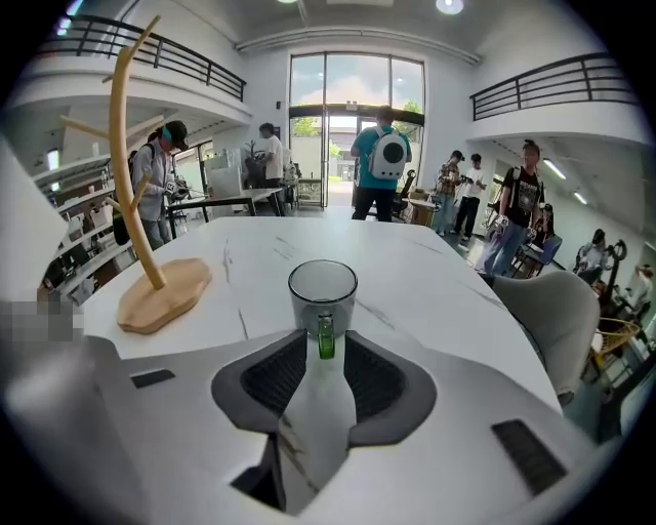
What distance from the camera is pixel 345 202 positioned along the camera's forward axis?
414.6 centimetres

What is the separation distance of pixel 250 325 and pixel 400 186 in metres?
3.68

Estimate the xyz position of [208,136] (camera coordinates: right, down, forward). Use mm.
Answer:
(-3450, -3550, 3203)

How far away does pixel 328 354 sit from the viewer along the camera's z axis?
0.09m

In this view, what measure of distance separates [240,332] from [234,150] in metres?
4.72

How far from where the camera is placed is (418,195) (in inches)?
125.93

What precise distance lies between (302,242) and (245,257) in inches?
4.54

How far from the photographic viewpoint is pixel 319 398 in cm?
9.0

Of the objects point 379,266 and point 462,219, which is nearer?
point 379,266

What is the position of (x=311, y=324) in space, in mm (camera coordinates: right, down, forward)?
(-12, 55, 121)

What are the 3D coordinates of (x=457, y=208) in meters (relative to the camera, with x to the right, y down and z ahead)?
(2.804, -1.036, 2.634)

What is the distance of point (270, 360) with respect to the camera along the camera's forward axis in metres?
0.07

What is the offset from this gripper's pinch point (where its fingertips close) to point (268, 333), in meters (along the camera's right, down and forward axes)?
(-0.050, 0.022, 0.031)

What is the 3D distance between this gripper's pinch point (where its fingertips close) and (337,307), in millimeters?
24

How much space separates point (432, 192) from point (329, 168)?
2547 mm

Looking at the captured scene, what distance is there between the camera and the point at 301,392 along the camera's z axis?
0.306 ft

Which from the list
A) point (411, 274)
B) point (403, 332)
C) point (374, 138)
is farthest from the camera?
point (374, 138)

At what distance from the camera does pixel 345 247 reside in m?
0.30

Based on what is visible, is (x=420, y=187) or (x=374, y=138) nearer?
(x=374, y=138)

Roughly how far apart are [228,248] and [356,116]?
4.51 metres

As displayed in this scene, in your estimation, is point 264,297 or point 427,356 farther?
point 264,297

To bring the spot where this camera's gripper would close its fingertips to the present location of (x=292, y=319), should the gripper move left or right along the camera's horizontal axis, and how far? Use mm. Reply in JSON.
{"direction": "left", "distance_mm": 28}

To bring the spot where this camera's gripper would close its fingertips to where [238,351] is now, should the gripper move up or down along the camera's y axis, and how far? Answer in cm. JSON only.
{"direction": "down", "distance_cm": 3.3}

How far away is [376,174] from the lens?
4.457ft

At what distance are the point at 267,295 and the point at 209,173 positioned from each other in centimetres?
145.6

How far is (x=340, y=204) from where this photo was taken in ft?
13.76

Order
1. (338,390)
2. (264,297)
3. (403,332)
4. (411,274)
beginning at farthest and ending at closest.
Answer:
(411,274) → (264,297) → (403,332) → (338,390)
